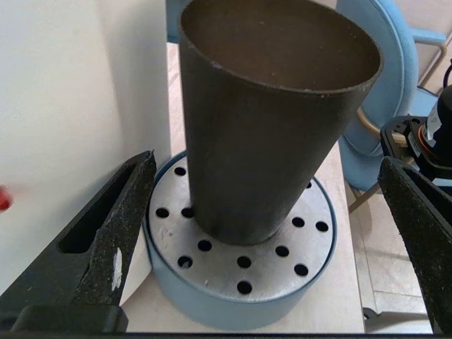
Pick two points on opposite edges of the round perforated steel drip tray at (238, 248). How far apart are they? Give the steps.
Physical span ≈ 10.5 cm
Opposite edges: (146, 231), (326, 264)
Span in pixels = √((326 - 146)² + (264 - 231)²) = 183 px
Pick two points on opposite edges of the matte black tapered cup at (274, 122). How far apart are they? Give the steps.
Physical span ≈ 6.3 cm
Opposite edges: (184, 122), (347, 122)
Span in pixels = 347 - 184 = 163 px
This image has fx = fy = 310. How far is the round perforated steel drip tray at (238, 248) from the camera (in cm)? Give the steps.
Depth = focal length × physical span / span in pixels = 310 × 10.5 / 183 = 17.8 cm
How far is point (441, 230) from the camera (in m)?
0.08
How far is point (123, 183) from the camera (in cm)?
11.1
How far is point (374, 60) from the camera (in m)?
0.12
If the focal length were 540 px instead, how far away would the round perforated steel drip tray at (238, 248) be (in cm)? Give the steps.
Depth = focal length × physical span / span in pixels = 540 × 10.5 / 183 = 31.0 cm
